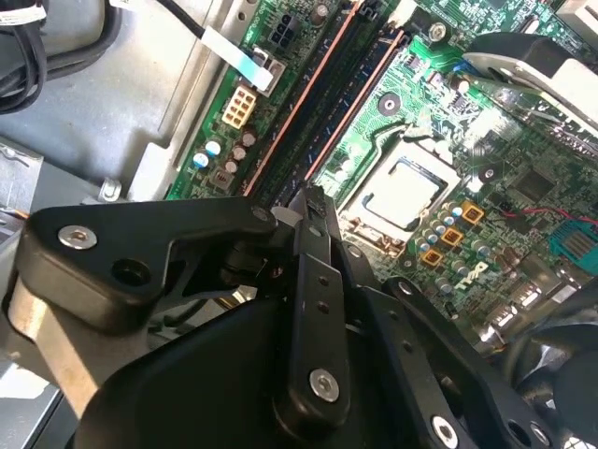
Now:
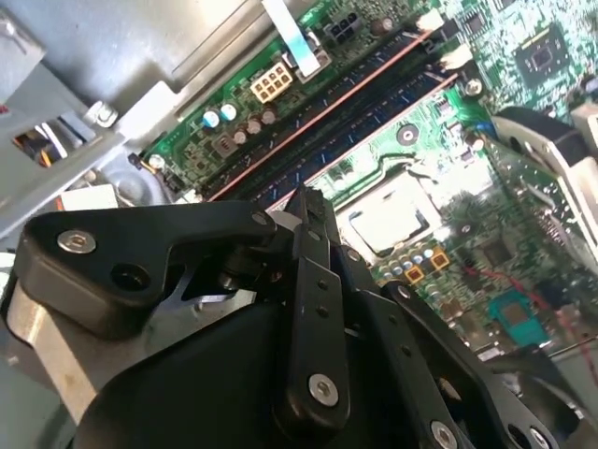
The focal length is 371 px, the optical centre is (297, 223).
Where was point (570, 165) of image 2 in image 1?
[549, 75]
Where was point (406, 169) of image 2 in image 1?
[401, 137]
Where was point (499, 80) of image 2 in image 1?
[462, 14]
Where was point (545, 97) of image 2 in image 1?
[520, 9]
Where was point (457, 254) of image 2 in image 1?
[490, 202]
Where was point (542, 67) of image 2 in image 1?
out of view
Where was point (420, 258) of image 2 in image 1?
[451, 219]
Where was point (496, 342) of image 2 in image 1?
[571, 279]
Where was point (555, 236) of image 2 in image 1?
[581, 149]
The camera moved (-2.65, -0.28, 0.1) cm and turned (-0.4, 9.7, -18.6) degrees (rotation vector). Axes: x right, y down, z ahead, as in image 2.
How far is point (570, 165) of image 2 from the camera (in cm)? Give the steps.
Same point in image 1: (549, 75)
Lens distortion: small
With the camera's turn undone = (549, 75) rotated by (0.4, -9.7, 18.6) degrees = (497, 157)
Parallax in x = 497 - 570 = -73 px
Pixels from centre = 497 - 297 = 200 px
Depth = (focal length * move right - pixels from centre * move ahead) / parallax = (371 * (-2.65) - 200 * 0.1) / (-73) = (-983.15 - 20) / (-73) = -1003.15 / (-73) = 13.7 cm
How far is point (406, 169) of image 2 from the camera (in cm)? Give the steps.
Same point in image 1: (401, 137)
Lens distortion: small
With the camera's turn undone = (401, 137) rotated by (0.4, -9.7, 18.6) degrees = (358, 164)
Parallax in x = 358 - 406 = -48 px
Pixels from centre = 358 - 297 = 61 px
Depth = (focal length * move right - pixels from centre * move ahead) / parallax = (371 * (-2.65) - 61 * 0.1) / (-48) = (-983.15 - 6.1) / (-48) = -989.25 / (-48) = 20.6 cm
